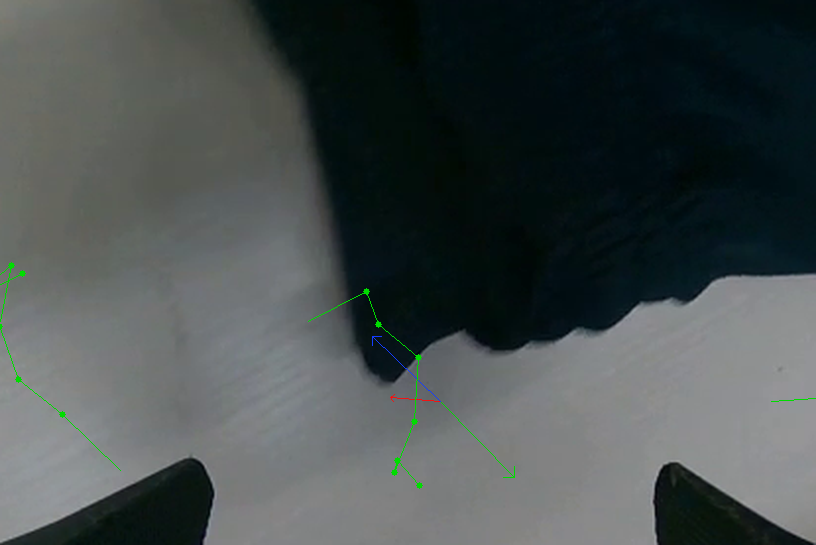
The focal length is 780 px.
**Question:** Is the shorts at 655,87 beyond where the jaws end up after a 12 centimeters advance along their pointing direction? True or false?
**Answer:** False

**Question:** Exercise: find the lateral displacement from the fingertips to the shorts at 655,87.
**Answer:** From here, 4.8 centimeters right.

